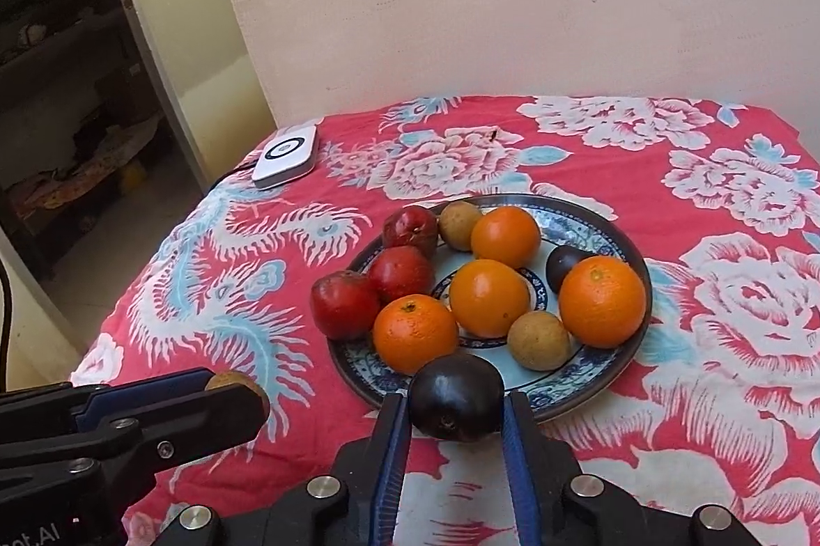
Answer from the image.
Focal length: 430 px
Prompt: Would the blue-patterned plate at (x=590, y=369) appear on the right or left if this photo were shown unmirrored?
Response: Right.

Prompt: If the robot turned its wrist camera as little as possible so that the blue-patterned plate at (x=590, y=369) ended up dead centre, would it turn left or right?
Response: Right.

